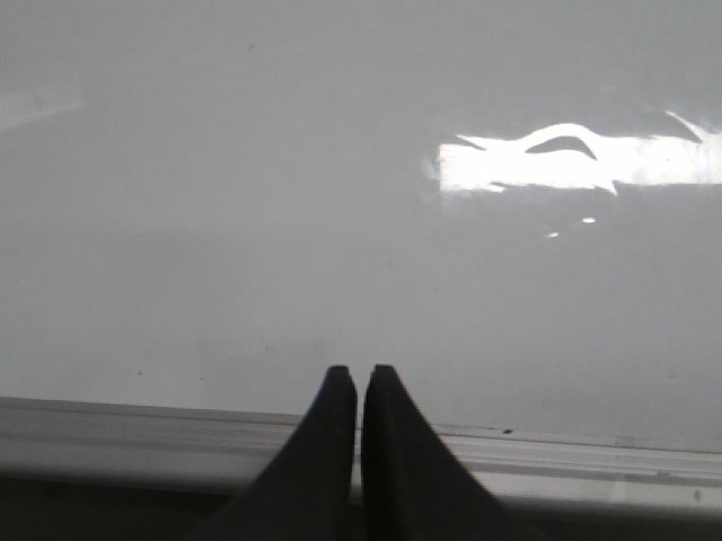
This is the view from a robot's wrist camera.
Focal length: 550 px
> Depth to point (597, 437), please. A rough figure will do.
~16 centimeters
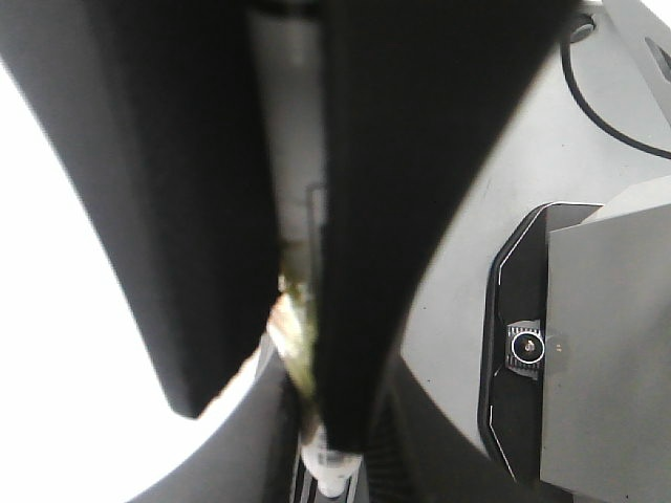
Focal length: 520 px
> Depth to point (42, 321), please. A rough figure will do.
~20 centimeters
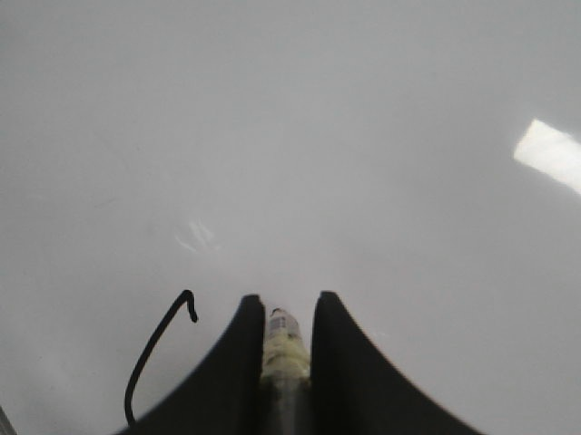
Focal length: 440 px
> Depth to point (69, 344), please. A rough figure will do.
~23 centimeters
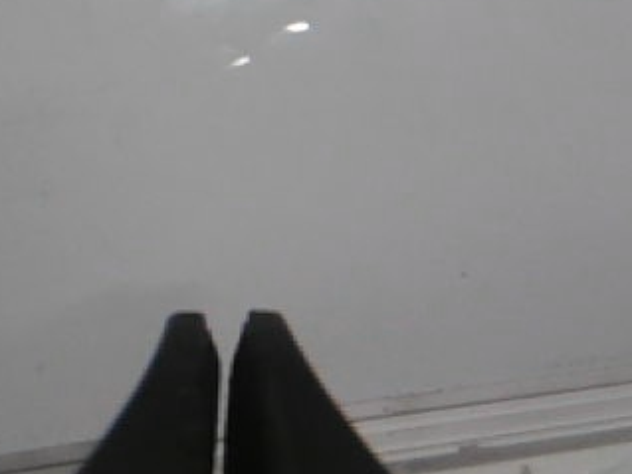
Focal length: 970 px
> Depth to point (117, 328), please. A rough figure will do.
~16 centimeters
